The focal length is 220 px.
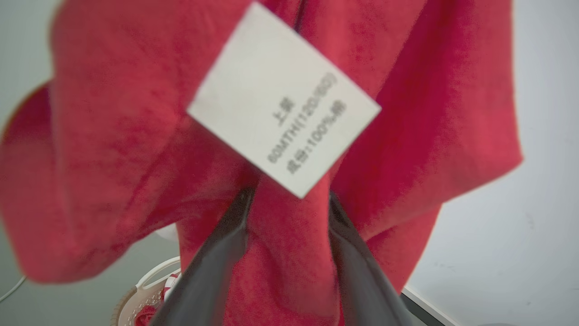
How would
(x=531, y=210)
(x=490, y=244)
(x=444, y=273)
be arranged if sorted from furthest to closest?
(x=444, y=273), (x=490, y=244), (x=531, y=210)

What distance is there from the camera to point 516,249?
0.506m

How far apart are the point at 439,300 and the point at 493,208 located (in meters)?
0.331

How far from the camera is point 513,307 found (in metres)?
0.534

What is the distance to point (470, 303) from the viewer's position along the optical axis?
1.976 ft

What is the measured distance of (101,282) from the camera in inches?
19.46

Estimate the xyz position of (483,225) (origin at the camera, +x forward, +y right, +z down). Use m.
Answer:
(0.541, 0.495, 0.114)

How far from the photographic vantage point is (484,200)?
528mm

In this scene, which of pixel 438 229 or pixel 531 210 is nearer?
pixel 531 210

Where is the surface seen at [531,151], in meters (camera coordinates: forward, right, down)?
(0.452, 0.530, -0.062)

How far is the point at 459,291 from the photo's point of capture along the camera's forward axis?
0.613 m

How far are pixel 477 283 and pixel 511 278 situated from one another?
0.079 m

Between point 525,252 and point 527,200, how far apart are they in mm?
131

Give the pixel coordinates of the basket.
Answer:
[138,294]

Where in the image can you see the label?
(283, 102)

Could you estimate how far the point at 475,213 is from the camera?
0.548 meters

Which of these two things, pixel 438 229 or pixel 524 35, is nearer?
pixel 524 35

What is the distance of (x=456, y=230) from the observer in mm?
585

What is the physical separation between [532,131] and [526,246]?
0.886 feet
